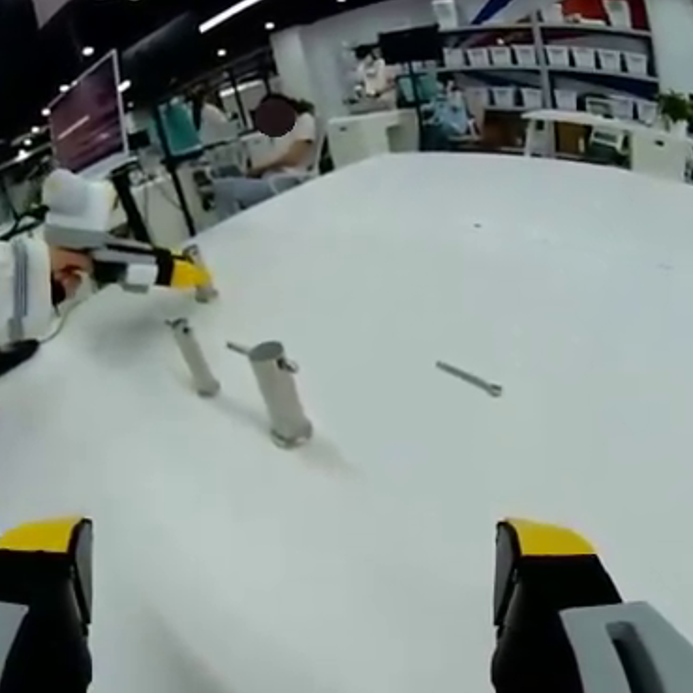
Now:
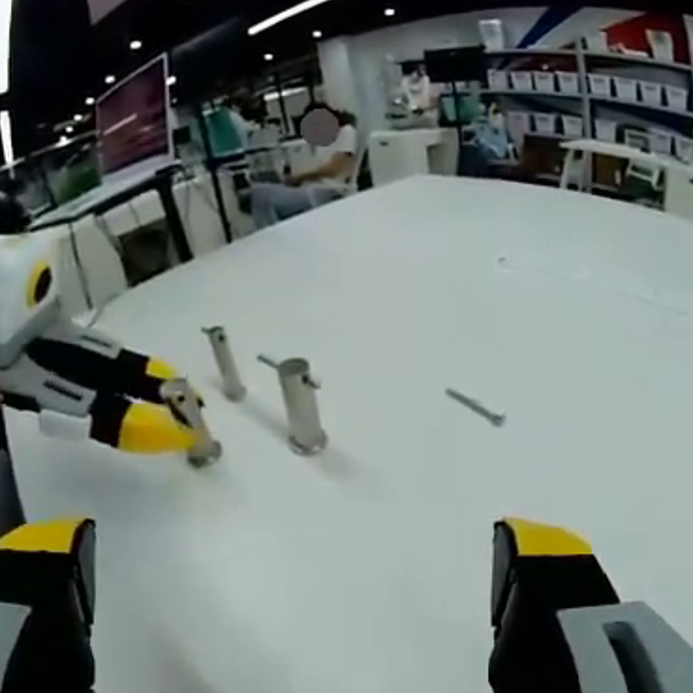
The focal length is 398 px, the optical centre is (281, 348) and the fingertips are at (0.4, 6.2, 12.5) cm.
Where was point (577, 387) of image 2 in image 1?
[570, 349]
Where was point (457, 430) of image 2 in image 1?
[450, 404]
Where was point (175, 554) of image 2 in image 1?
[162, 550]
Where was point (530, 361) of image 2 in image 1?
[518, 326]
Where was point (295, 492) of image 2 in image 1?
[281, 485]
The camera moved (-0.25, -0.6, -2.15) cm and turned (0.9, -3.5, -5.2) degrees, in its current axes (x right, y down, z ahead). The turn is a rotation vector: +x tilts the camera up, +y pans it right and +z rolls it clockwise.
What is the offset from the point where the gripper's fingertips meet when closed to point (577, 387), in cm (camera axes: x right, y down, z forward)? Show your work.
In image 1: (570, 349)
Lens distortion: too large to triangulate
Estimated depth ≈ 24.6 cm
Right of the camera ≈ 23.1 cm
Down from the camera ≈ 3.1 cm
From the fingertips = (right, down, depth) − fingertips = (23.1, 3.1, 24.6) − (0.4, 6.2, 12.5) = (22.7, -3.1, 12.1) cm
Between the fingers? no
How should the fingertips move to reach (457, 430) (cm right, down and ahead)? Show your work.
In image 1: (450, 404)
Lens distortion: too large to triangulate
Estimated depth ≈ 24.8 cm
Right of the camera ≈ 12.0 cm
Down from the camera ≈ 5.6 cm
From the fingertips = (right, down, depth) − fingertips = (12.0, 5.6, 24.8) − (0.4, 6.2, 12.5) = (11.6, -0.6, 12.3) cm
Between the fingers? no
